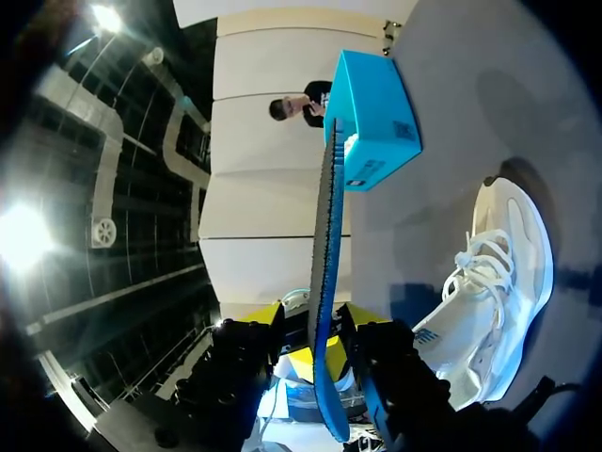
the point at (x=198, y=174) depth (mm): 5264
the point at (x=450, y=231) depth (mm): 278
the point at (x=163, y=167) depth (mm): 3876
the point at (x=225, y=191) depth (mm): 1702
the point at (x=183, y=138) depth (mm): 4349
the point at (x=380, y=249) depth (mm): 580
